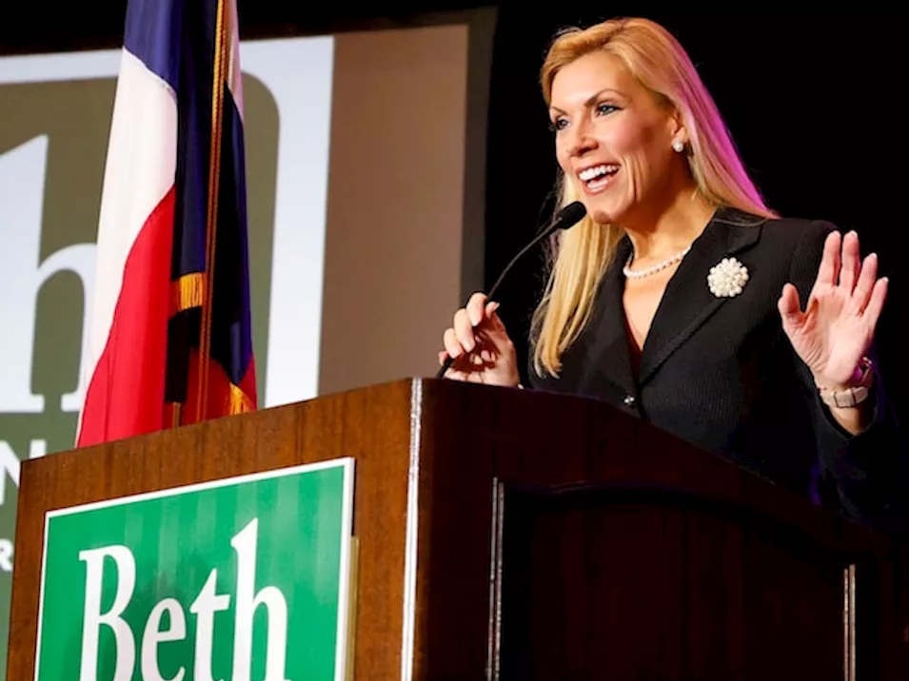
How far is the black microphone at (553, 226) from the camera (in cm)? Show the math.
Opposite edges: (584, 206), (435, 375)
Real size across the view ≈ 26.9 cm
Apparent size = sqrt((584 - 435)^2 + (375 - 206)^2) = 225 px
Focal length ≈ 3780 px
Depth = focal length * real size / apparent size = 3780 * 26.9 / 225 = 451.9 cm
